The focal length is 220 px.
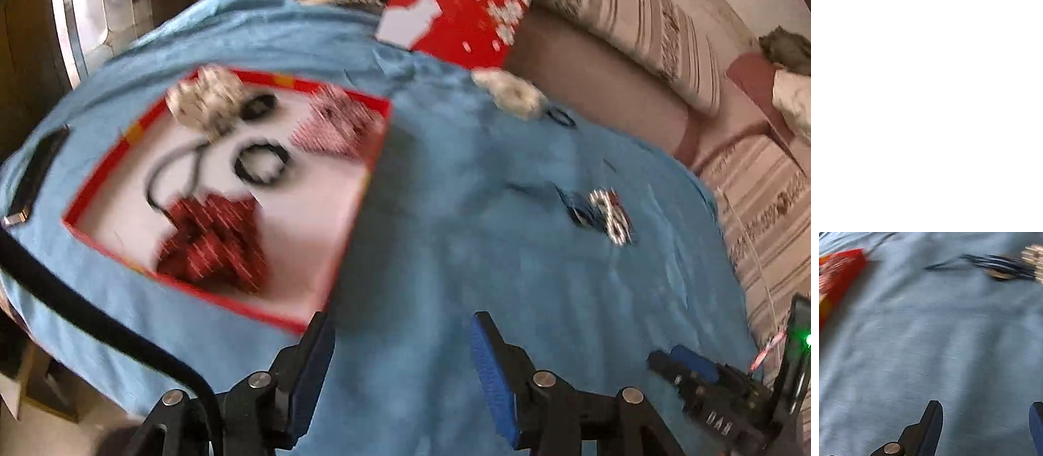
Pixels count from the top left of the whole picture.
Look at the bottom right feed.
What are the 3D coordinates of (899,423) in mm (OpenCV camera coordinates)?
(-32, 72, 191)

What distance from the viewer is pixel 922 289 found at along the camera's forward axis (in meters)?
0.29

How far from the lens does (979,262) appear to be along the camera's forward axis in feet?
0.86

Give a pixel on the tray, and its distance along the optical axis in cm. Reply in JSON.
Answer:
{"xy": [821, 310], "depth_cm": 31.2}

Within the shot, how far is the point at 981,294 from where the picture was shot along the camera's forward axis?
250 millimetres

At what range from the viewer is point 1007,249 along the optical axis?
0.27 metres

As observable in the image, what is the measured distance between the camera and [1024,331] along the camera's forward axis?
20.4 cm

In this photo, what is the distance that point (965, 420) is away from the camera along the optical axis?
0.566 feet

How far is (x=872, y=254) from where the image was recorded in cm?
40.4

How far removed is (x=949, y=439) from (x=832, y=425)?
0.14 m

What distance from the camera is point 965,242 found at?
0.32 metres

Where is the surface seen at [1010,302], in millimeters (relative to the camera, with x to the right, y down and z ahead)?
(87, -47, 231)

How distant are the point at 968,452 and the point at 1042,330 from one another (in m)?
0.14

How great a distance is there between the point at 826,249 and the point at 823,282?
291 mm

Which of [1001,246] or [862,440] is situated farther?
[1001,246]

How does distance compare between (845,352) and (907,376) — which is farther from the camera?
(845,352)

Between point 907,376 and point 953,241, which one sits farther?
point 953,241

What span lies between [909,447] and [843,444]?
156mm
